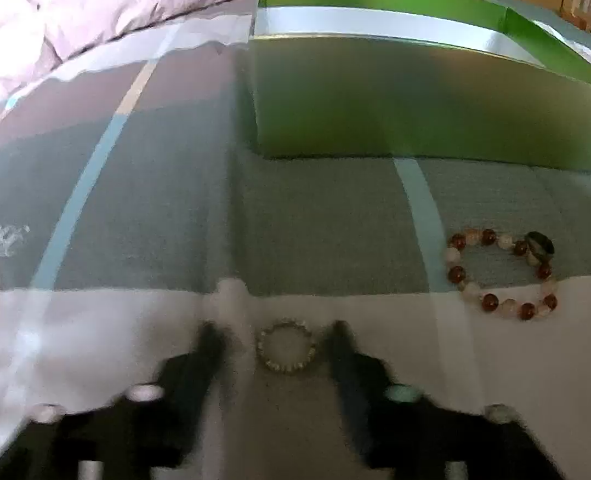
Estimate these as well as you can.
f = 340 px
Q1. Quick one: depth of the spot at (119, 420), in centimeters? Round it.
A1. 6 centimeters

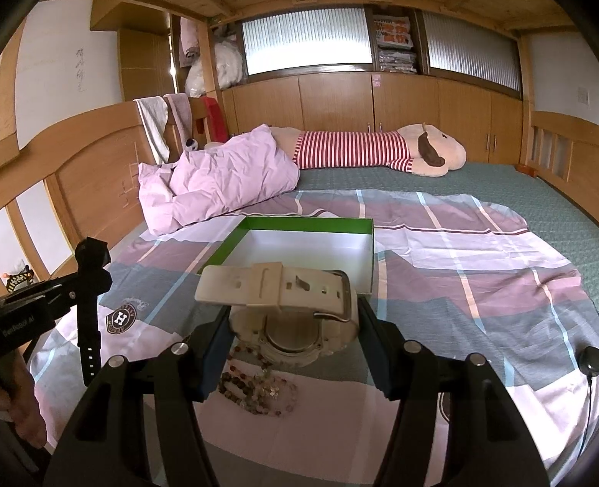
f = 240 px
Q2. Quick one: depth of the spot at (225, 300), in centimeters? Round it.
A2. 9 centimeters

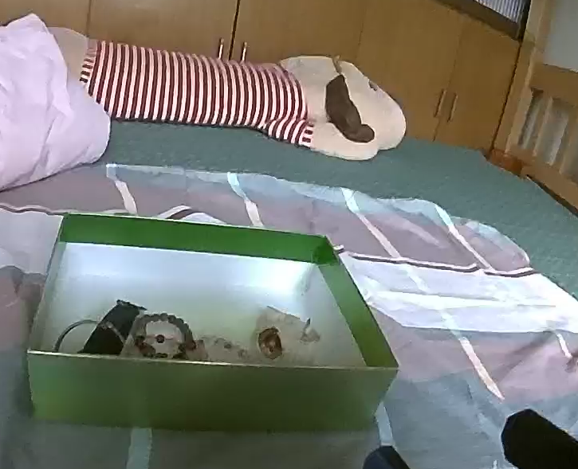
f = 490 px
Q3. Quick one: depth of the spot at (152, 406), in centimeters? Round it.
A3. 32 centimeters

